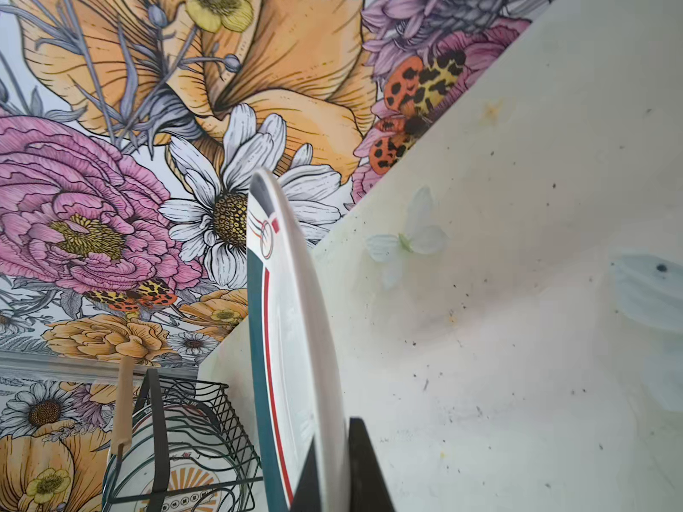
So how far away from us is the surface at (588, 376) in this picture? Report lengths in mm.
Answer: It's 172 mm away.
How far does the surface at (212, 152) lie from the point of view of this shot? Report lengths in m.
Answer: Roughly 0.359 m.
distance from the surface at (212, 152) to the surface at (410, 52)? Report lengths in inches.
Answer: About 9.8 in apart.
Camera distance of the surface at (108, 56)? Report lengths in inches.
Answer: Roughly 11.0 in.
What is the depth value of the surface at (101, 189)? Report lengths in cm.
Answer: That's 37.8 cm.
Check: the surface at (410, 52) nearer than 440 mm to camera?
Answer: Yes.
